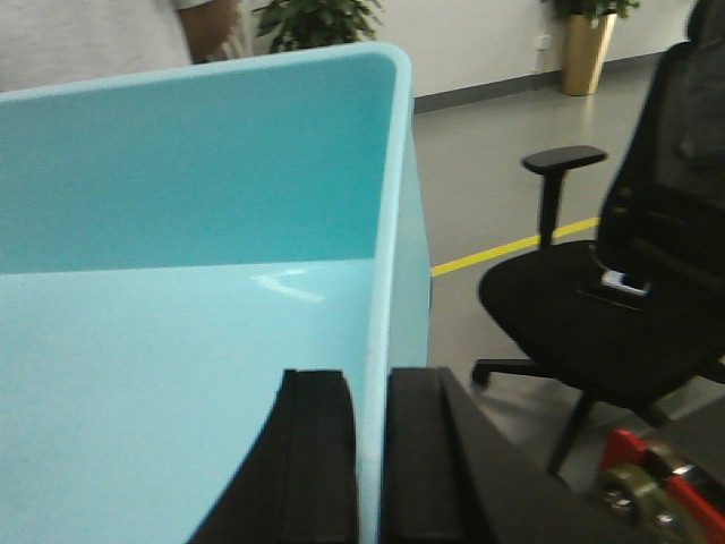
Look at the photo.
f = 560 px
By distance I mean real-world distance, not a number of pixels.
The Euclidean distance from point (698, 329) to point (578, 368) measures 24 centimetres.
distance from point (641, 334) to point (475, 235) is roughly 142 centimetres
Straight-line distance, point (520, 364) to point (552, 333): 50 centimetres.
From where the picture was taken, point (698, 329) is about 108 centimetres away.
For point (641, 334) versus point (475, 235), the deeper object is point (475, 235).
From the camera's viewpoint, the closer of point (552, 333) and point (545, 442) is point (552, 333).
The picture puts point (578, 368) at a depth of 108 centimetres.
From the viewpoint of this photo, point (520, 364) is 163 centimetres away.
